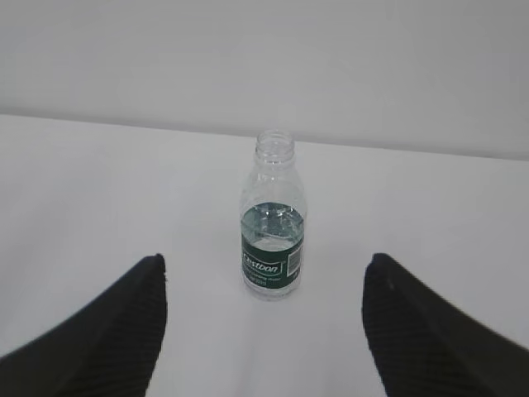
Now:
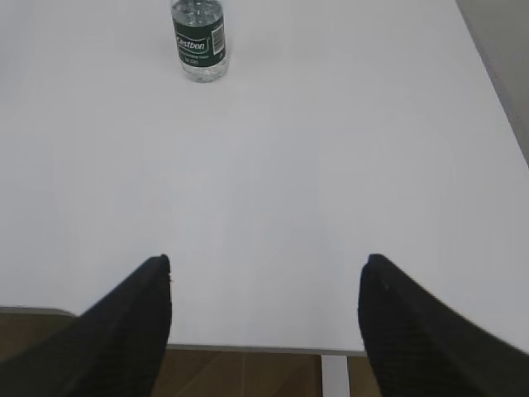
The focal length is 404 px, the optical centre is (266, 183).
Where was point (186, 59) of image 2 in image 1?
[251, 277]
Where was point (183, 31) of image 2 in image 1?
[254, 252]
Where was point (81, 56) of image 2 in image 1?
[129, 250]
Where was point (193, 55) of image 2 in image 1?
[260, 276]
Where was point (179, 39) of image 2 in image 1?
[247, 257]
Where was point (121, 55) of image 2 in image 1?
[174, 251]
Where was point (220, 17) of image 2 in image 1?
[300, 240]
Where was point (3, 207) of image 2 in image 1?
out of view
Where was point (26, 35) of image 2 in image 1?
[74, 215]
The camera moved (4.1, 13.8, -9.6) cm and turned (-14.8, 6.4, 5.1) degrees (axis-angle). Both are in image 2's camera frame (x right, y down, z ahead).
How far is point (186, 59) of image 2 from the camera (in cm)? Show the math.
In image 1: (251, 277)
Lens distortion: small
With the camera's turn undone = (251, 277) rotated by (14.8, -6.4, -5.1) degrees = (210, 174)
Disparity in y = 174 - 59 = 115 px
Pixels from centre = 174 - 183 = -9 px
Depth = (focal length * move down - pixels from centre * move ahead) / disparity = (404 * 13.8 - (-9) * (-9.6)) / 115 = (5575.2 - 86.4) / 115 = 5488.8 / 115 = 47.7 cm
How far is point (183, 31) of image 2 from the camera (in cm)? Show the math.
In image 1: (254, 252)
Lens distortion: small
With the camera's turn undone = (254, 252) rotated by (14.8, -6.4, -5.1) degrees = (210, 150)
Disparity in y = 150 - 31 = 119 px
Pixels from centre = 150 - 183 = -33 px
Depth = (focal length * move down - pixels from centre * move ahead) / disparity = (404 * 13.8 - (-33) * (-9.6)) / 119 = (5575.2 - 316.8) / 119 = 5258.4 / 119 = 44.2 cm
